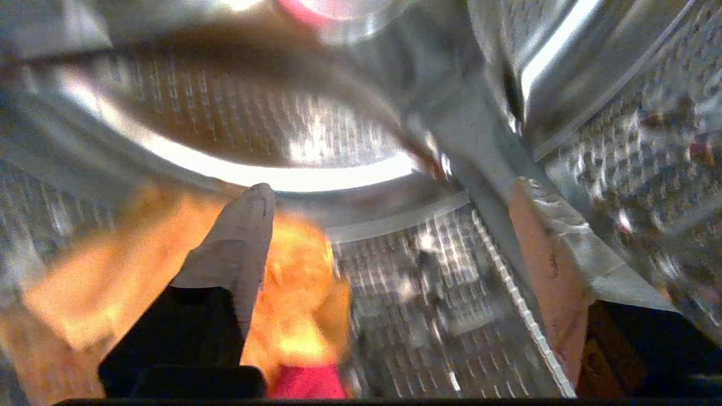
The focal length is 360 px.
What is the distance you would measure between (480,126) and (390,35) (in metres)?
0.123

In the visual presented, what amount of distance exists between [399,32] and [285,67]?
11.4 cm

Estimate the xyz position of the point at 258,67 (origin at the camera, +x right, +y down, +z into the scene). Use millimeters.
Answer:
(-98, -128, 341)

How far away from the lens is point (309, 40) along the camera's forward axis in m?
0.340

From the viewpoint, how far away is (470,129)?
0.359 m

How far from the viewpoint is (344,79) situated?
36.5cm

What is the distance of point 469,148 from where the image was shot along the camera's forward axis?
35.6cm

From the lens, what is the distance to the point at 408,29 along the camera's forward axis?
1.129ft

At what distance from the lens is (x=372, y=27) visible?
1.116 feet

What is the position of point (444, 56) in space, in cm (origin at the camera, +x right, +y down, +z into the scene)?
(8.0, -14.7, 36.0)

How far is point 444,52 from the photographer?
0.358 meters

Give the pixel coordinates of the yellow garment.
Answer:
(299,293)

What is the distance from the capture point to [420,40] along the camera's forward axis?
1.149 feet

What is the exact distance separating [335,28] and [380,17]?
1.66 inches
